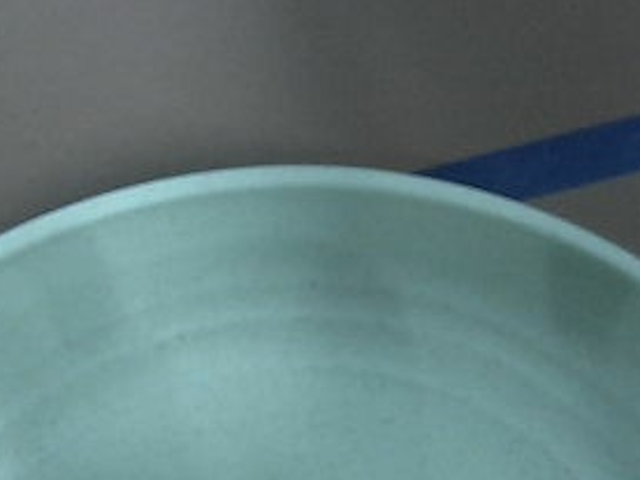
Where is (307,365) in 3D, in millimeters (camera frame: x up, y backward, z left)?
(-21, -181, 2)

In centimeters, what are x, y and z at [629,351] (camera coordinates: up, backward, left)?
(-1.8, -17.3, -5.0)

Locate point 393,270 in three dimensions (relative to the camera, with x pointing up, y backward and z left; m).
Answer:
(-0.005, -0.175, -0.012)

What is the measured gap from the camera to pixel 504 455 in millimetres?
181

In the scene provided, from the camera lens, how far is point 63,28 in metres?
0.19

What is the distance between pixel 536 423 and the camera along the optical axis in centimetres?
18.1

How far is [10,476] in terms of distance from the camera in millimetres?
176

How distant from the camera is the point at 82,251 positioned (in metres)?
0.17

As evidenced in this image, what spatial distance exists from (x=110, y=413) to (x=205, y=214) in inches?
1.55

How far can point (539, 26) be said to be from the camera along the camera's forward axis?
0.638ft

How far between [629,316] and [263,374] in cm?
6.1

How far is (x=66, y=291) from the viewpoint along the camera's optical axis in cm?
16.9

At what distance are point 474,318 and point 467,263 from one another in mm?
11

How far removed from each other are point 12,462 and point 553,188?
0.10m

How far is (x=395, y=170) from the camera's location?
0.19 m

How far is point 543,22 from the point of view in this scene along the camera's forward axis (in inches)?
7.66

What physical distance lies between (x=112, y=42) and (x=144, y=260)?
0.04 m
